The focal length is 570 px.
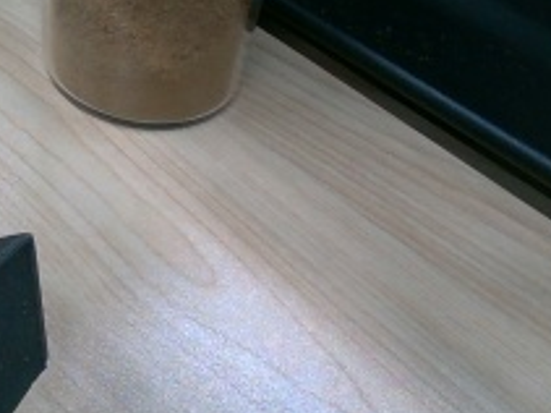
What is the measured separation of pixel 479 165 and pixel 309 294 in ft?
0.218

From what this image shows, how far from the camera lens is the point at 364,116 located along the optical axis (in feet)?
0.491

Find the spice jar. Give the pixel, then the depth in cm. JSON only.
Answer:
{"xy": [152, 6], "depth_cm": 10.7}

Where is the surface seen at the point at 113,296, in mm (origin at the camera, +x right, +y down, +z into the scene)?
(-28, 16, 98)

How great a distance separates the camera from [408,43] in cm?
15.9

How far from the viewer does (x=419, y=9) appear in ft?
0.569

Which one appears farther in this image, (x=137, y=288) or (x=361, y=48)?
(x=361, y=48)

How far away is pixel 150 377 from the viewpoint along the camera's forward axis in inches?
3.56

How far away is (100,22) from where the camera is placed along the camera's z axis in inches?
4.31

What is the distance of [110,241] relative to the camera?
10.5cm

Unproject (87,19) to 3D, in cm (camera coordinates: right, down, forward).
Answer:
(-3.7, -3.6, 11.0)

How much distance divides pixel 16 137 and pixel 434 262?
0.091 meters

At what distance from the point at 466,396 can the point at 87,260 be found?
0.073m

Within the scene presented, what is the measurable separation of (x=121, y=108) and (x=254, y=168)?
1.24 inches

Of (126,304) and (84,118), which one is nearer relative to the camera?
(126,304)

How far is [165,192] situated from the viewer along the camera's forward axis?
11.6cm

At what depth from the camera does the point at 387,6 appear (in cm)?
16.9

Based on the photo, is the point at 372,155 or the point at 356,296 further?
the point at 372,155
